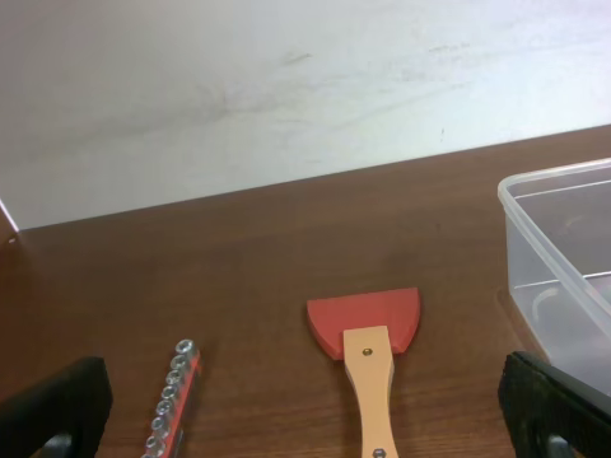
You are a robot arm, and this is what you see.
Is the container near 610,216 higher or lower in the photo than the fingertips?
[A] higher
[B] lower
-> [A]
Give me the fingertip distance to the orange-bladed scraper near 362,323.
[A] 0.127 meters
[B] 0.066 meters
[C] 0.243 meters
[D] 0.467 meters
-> [C]
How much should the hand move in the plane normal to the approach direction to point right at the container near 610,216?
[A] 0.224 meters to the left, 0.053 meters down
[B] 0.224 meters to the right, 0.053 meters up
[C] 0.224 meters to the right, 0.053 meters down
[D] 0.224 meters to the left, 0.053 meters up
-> [C]
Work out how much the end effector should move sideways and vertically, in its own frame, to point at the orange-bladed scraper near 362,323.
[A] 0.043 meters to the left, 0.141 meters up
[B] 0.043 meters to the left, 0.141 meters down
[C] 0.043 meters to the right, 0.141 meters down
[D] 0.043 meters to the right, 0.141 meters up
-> [C]
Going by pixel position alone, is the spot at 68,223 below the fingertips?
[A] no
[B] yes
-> [A]
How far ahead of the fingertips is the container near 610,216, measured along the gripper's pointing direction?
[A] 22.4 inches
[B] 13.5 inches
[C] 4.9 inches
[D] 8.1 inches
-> [D]
